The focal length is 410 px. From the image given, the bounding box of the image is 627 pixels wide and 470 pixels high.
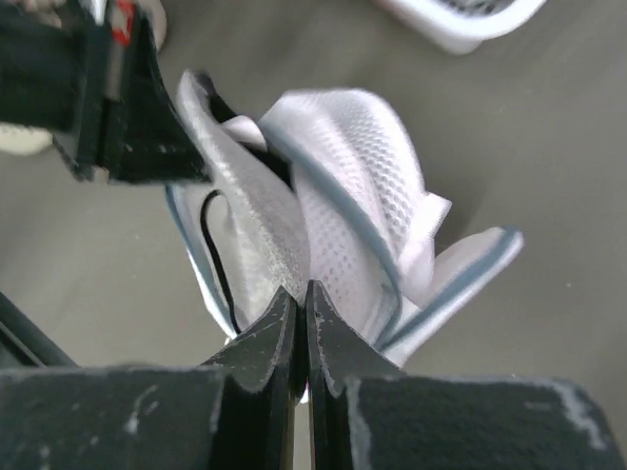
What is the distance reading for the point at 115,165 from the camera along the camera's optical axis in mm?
237

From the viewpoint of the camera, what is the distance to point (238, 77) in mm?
408

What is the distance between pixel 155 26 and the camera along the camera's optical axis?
1.335ft

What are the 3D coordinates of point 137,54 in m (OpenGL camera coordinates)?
(-0.096, 0.099, -0.223)

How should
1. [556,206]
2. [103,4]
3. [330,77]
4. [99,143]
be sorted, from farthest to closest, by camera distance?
1. [330,77]
2. [556,206]
3. [99,143]
4. [103,4]

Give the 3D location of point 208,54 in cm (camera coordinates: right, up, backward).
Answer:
(-10.8, 18.4, -41.8)

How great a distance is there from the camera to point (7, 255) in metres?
0.453

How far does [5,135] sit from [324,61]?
1.055ft

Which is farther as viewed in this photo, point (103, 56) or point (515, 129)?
point (515, 129)

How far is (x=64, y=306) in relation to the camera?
42.9 cm

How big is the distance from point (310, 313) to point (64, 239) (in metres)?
0.422

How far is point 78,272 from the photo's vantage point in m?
0.429

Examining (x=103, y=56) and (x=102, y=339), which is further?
(x=102, y=339)

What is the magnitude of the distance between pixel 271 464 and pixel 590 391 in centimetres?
34.4

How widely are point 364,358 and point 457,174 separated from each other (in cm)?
30.2

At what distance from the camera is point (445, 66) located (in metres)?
0.361

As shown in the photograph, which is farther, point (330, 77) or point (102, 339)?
point (102, 339)

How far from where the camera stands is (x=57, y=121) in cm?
21.9

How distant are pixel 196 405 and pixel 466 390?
0.021 meters

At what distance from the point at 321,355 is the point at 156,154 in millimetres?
223

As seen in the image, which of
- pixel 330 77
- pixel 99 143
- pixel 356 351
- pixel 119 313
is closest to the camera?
pixel 356 351

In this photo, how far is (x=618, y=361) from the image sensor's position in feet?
1.013

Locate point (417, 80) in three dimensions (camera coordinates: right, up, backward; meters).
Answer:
(0.093, 0.137, -0.366)
